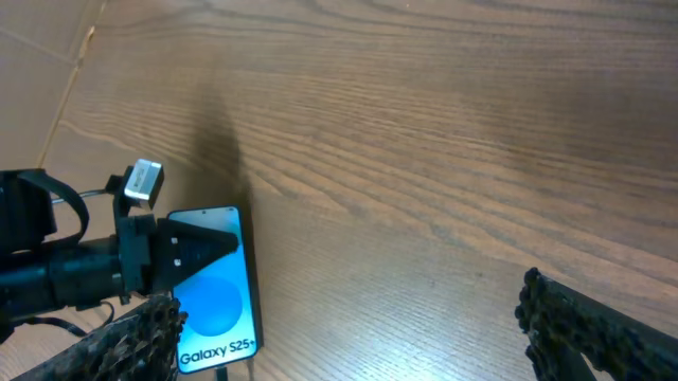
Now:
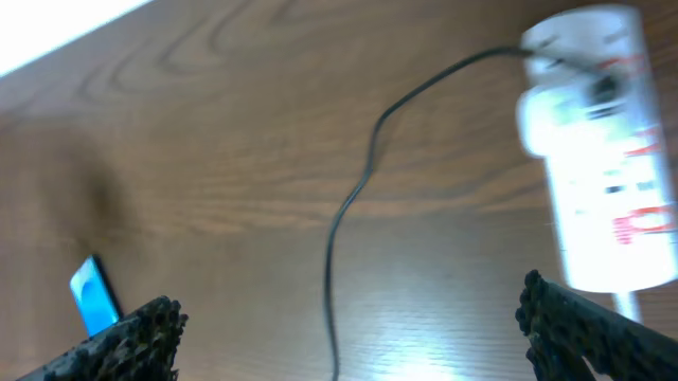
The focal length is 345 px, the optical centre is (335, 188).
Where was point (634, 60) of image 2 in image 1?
out of view
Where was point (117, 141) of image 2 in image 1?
[339, 69]
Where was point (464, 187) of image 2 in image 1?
out of view
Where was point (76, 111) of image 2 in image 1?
[287, 17]
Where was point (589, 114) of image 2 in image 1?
out of view
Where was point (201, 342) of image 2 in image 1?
out of view
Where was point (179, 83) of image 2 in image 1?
[483, 20]
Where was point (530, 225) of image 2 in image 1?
out of view
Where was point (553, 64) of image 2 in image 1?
out of view
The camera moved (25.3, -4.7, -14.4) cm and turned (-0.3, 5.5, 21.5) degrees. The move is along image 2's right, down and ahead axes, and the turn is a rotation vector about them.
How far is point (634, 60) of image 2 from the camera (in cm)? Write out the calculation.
Same point in image 1: out of view, so can't triangulate
Depth by eye ~ 24.4 cm
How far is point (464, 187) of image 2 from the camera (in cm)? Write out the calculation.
Same point in image 1: out of view, so can't triangulate
Depth by eye ~ 30.8 cm
